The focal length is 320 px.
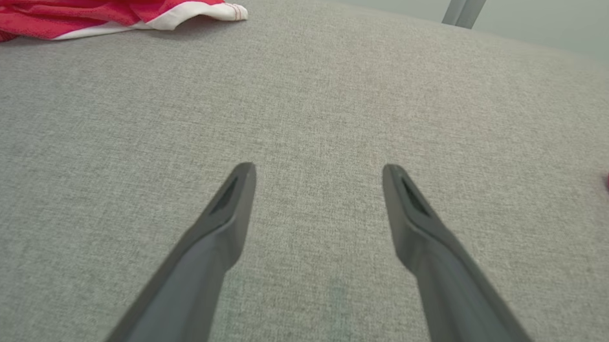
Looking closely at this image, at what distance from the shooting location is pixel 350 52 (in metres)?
0.280

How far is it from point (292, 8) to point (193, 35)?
126 mm

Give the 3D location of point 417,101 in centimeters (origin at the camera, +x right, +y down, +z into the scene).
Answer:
(8.7, -5.5, 24.3)

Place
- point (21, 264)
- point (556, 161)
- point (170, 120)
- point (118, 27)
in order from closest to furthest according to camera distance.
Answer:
point (21, 264)
point (170, 120)
point (556, 161)
point (118, 27)

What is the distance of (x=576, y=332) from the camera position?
0.494 feet

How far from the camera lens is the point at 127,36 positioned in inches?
9.98

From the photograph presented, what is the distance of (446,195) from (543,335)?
8.1 centimetres

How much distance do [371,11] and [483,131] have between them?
0.756ft

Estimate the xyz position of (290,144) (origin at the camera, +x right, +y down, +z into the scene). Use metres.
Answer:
(-0.008, -0.017, 0.197)

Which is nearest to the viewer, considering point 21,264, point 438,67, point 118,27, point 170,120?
point 21,264

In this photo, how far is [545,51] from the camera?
1.253 feet

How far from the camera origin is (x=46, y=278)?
13.7cm

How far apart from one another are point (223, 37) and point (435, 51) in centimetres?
20.6

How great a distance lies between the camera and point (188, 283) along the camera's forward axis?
0.223ft

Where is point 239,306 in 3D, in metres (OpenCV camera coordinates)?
(-0.029, 0.060, 0.142)

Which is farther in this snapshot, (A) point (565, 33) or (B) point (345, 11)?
(A) point (565, 33)

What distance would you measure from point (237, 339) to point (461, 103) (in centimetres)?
22.8

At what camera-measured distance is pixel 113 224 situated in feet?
0.506

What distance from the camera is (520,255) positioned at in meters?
0.170

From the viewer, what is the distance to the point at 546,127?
24.4 cm

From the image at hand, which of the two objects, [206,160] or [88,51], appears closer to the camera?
[206,160]

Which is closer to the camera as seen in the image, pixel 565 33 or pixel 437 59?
pixel 437 59

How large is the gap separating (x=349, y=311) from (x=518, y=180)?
0.143 m
